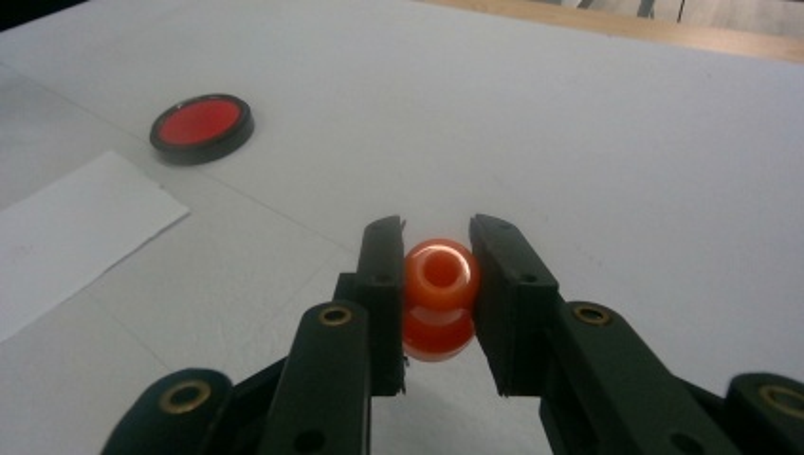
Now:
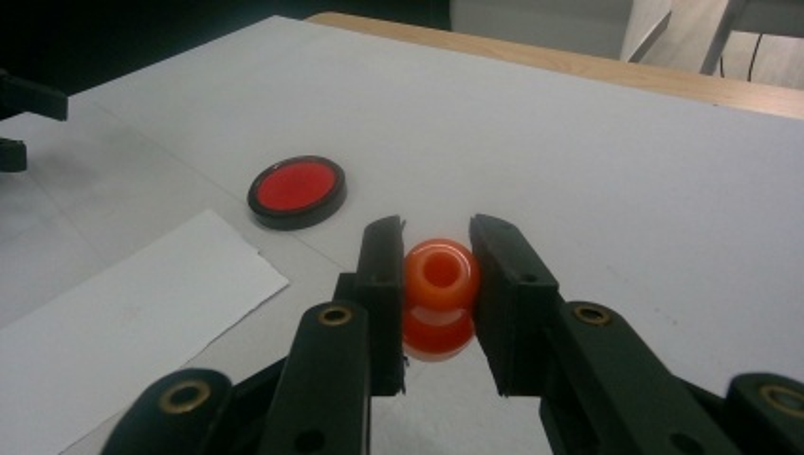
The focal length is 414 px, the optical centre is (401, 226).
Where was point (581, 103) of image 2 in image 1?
[490, 37]
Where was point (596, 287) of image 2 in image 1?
[484, 194]
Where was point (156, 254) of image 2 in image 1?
[51, 196]
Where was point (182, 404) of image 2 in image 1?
on the gripper
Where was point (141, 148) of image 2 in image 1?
[35, 97]
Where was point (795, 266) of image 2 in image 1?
[658, 165]
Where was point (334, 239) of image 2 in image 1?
[238, 170]
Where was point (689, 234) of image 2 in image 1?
[573, 144]
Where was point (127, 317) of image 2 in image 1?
[17, 256]
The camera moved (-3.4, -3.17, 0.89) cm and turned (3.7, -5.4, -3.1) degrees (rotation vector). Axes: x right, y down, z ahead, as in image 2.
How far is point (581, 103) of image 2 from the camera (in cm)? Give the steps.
In image 1: (490, 37)
Lens distortion: small
Without the rotation = (490, 37) rotated by (-3.7, 5.4, 3.1) degrees = (538, 70)
Shift in x = 538 - 581 = -43 px
Pixels from centre = 538 - 401 = 137 px
Depth = (focal length * move right - pixels from centre * move ahead) / shift = (414 * (-3.4) - 137 * 0.89) / (-43) = (-1407.6 - 121.93) / (-43) = -1529.53 / (-43) = 35.6 cm
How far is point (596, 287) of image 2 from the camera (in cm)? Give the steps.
In image 1: (484, 194)
Lens distortion: small
Without the rotation = (484, 194) rotated by (-3.7, 5.4, 3.1) degrees = (526, 226)
Shift in x = 526 - 596 = -70 px
Pixels from centre = 526 - 401 = 125 px
Depth = (focal length * move right - pixels from centre * move ahead) / shift = (414 * (-3.4) - 125 * 0.89) / (-70) = (-1407.6 - 111.25) / (-70) = -1518.85 / (-70) = 21.7 cm
